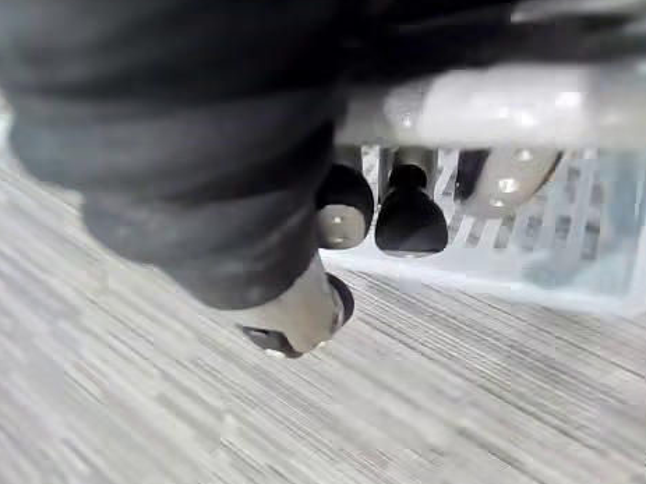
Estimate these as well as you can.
- direct distance pixel 504,345–pixel 500,80 (millimeters): 589
- pixel 314,269 to pixel 376,455 dist (millimeters): 710
- which farther pixel 500,80 vs pixel 539,423: pixel 539,423
- measured depth of pixel 426,173 (millimeters): 138
- pixel 504,345 range from camera (millimeters): 581
- more distant: pixel 376,455 or pixel 314,269: pixel 376,455
